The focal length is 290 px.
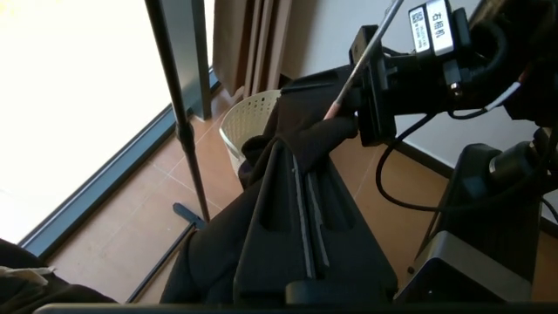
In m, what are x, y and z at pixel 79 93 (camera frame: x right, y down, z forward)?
(-0.775, -0.252, 1.114)

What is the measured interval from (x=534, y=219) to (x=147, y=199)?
131.8 cm

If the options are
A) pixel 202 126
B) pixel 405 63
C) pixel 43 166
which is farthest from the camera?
pixel 202 126

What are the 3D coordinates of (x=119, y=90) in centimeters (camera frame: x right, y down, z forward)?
(-69.2, -29.8, 125.4)

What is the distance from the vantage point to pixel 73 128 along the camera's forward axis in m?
1.157

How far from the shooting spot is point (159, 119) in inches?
57.67

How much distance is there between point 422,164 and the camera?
5.193ft

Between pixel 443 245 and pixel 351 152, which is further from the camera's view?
pixel 351 152

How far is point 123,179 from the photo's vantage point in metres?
1.315

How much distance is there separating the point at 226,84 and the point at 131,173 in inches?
25.74

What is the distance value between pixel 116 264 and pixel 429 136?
1.553 meters

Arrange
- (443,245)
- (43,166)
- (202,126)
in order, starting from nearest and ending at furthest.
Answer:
1. (443,245)
2. (43,166)
3. (202,126)

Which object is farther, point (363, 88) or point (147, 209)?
point (147, 209)

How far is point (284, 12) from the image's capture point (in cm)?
117.3

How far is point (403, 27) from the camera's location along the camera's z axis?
43.51 inches

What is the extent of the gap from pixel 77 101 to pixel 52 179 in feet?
1.125

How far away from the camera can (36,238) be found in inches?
43.90

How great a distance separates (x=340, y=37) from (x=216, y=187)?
3.017ft

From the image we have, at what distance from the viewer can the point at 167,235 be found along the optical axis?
48.48 inches

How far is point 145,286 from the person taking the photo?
112.2cm

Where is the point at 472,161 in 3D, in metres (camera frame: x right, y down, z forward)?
(0.369, 0.009, 0.525)

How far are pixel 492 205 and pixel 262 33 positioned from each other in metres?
1.066
